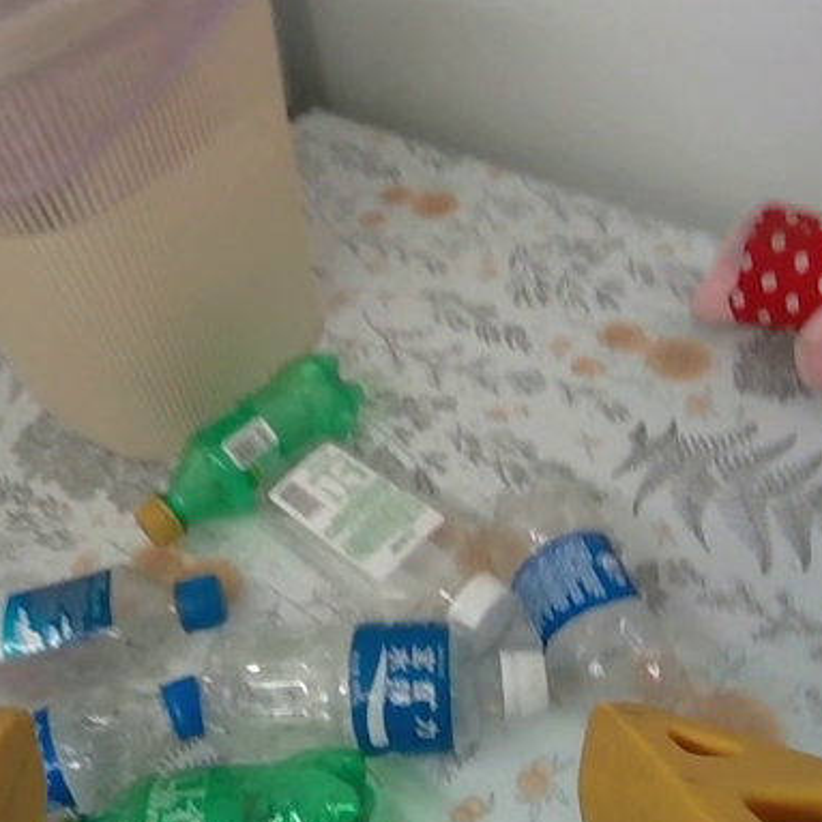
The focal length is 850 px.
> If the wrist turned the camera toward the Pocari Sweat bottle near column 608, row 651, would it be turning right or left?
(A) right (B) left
A
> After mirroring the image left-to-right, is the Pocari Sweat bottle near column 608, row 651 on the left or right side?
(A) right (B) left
B
